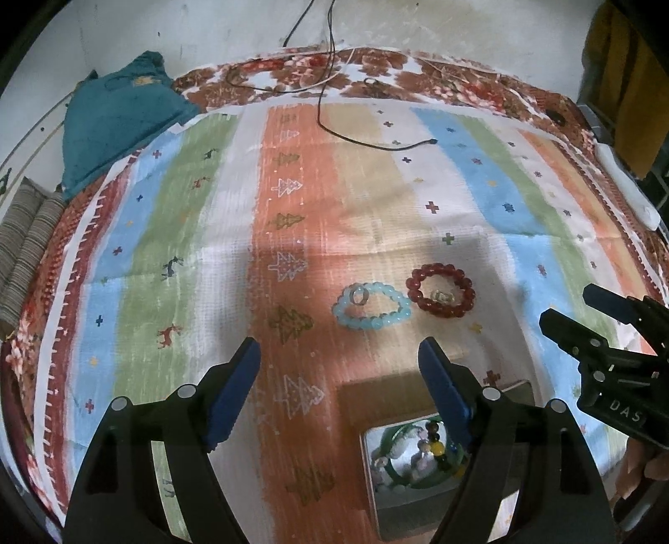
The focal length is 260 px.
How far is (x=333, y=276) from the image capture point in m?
0.268

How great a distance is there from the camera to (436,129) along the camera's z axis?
43.8 cm

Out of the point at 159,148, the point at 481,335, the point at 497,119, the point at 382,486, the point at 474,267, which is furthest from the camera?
the point at 497,119

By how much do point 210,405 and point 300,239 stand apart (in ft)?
0.771

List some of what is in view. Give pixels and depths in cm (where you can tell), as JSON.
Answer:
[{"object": "tin", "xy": [372, 481]}, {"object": "striped cloth", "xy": [301, 218], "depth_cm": 30.4}, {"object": "dark red bead bracelet", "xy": [442, 290]}, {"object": "teal garment", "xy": [121, 121]}, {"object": "light blue bead bracelet", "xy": [371, 306]}, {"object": "black cable", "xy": [351, 139]}]

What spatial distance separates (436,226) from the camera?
0.991 feet

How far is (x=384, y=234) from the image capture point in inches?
11.60

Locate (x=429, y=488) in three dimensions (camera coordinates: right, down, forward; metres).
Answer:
(0.081, 0.190, 0.161)

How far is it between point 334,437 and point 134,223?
0.400m

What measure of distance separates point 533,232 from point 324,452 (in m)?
0.395

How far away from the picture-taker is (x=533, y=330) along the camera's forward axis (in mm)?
236

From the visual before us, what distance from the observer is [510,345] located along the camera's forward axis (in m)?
0.229

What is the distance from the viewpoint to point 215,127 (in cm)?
42.2

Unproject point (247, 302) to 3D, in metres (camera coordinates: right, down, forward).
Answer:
(-0.091, 0.027, 0.245)

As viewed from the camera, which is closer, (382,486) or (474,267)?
(382,486)

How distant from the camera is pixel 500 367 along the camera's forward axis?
0.217 metres

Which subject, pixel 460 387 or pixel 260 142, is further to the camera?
pixel 260 142

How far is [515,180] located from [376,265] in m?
0.346
